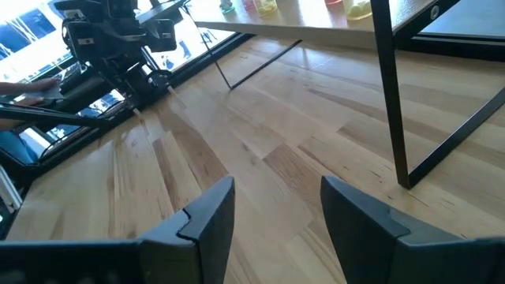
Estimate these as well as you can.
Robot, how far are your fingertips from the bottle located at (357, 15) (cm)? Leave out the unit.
13.8
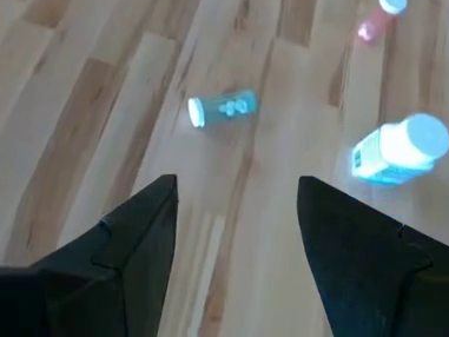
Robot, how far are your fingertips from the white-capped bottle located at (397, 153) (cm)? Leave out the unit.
25.5
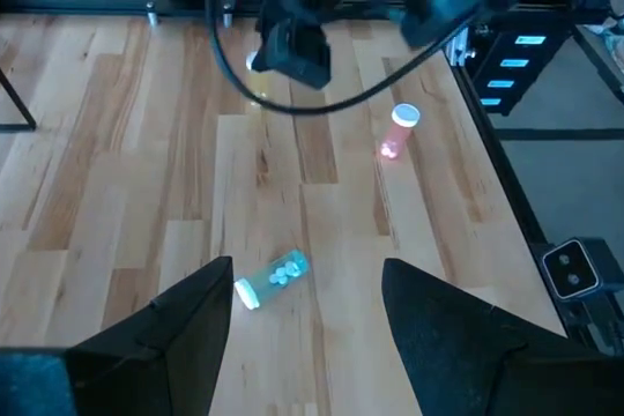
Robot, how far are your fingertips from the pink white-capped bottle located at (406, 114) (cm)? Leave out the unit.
31.4
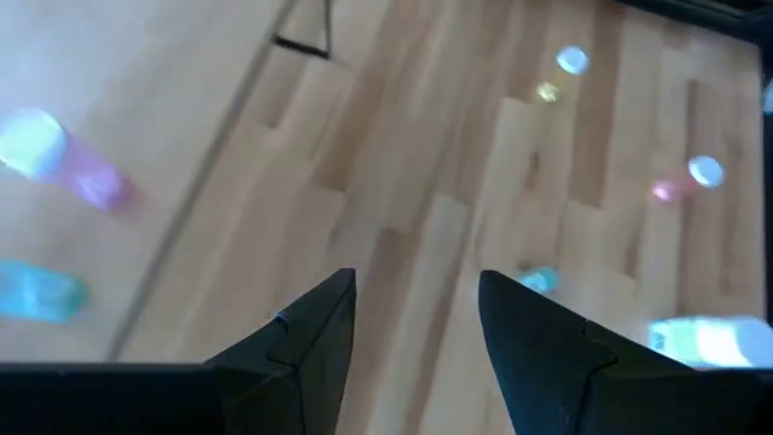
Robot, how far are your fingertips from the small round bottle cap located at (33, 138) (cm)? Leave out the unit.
18.9
